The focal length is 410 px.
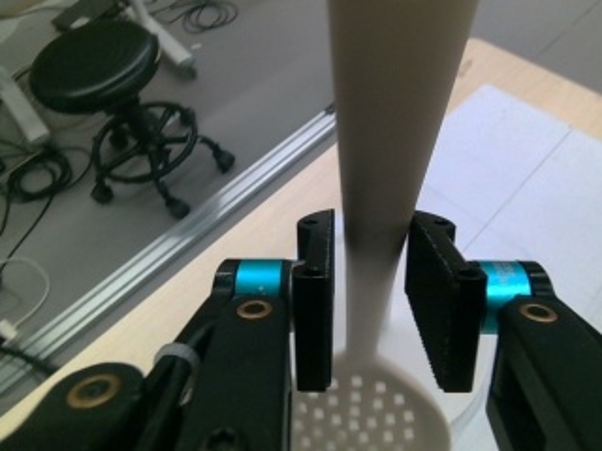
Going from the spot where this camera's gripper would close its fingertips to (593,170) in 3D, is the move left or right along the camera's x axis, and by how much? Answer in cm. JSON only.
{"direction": "right", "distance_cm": 32.4}

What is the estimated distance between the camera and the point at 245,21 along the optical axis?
69.79 inches

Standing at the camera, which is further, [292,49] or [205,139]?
[292,49]

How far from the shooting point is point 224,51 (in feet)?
5.522

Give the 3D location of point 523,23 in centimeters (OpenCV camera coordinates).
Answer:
(89.9, -81.7, 157.0)

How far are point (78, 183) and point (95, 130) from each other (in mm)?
239

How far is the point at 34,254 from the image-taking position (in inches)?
51.40

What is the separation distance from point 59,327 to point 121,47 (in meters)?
0.763

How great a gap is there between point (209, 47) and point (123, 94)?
83.3 centimetres

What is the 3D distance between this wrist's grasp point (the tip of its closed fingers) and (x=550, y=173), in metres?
0.443

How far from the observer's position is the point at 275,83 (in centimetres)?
155.2

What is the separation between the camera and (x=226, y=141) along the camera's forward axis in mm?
1430

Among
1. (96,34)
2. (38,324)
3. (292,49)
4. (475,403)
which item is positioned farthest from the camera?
(292,49)

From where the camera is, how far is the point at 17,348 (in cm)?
115.5

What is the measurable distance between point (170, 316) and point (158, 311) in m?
0.016

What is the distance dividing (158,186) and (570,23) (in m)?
1.671

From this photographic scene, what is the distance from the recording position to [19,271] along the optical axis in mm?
1282

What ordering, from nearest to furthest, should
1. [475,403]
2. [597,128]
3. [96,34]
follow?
[475,403] < [597,128] < [96,34]

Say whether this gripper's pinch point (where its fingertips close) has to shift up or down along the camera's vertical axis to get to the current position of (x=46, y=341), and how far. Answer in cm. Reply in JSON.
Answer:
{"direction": "down", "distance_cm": 30.6}

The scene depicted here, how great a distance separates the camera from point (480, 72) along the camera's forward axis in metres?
0.570

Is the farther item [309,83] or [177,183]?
[309,83]

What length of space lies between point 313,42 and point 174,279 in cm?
144.9

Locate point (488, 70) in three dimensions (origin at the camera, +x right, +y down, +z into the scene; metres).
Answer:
(0.272, -0.226, 0.571)

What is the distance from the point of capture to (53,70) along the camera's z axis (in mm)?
1008

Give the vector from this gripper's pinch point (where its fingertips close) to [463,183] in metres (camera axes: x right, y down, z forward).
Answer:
(0.171, -0.057, 0.350)

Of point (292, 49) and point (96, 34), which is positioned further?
point (292, 49)

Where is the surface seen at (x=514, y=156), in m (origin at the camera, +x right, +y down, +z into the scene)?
(0.258, -0.083, 0.473)
